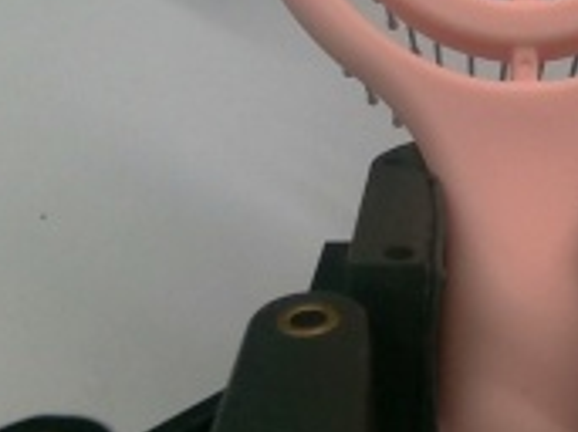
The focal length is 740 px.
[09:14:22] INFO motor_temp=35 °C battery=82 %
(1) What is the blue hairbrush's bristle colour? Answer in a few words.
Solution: The brush is pink; its bristles are grey.
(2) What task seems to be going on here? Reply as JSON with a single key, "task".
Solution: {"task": "gripping or handling a hairbrush"}
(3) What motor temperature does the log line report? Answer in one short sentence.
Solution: The log line reports a motor temperature of 35 °C.
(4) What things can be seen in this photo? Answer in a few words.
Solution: A pink hairbrush, dark gripper parts, a pale surface
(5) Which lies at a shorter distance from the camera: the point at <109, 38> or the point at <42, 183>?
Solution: Of the two, the point at <109, 38> and the point at <42, 183>, the one nearest the camera is the point at <42, 183>.
